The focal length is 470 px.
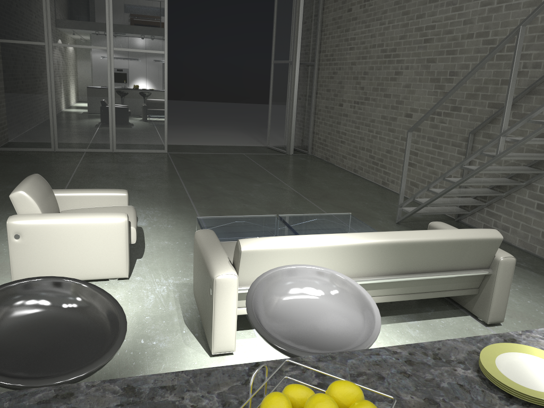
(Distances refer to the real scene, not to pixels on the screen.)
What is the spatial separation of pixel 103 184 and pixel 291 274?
5689mm

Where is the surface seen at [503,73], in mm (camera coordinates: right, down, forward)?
(2581, -1457, 5243)

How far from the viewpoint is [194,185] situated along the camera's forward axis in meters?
7.09

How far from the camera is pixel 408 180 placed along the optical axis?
23.3ft

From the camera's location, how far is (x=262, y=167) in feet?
29.1

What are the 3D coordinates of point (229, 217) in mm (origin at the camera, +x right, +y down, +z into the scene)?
(-424, 134, 4667)

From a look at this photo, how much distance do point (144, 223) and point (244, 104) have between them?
2636cm

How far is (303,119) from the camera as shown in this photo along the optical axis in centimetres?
1094

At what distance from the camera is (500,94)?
530 centimetres

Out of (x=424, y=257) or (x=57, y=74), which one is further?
(x=57, y=74)

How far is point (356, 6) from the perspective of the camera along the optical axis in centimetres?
860

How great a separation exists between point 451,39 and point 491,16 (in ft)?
2.30

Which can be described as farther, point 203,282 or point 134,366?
point 203,282

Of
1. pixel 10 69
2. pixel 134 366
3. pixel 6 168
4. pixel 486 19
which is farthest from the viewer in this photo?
pixel 10 69

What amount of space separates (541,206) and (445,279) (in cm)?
226

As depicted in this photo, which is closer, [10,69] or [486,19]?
[486,19]

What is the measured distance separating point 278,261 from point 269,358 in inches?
23.2

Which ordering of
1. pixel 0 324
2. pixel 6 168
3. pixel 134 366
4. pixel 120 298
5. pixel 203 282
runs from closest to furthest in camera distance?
1. pixel 0 324
2. pixel 134 366
3. pixel 203 282
4. pixel 120 298
5. pixel 6 168

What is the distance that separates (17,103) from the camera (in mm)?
8877

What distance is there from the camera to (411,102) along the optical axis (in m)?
6.97

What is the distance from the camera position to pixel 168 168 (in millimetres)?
8302

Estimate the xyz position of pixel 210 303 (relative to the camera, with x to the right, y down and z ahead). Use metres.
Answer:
(-0.36, 0.57, 2.72)

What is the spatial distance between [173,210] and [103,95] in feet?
15.3
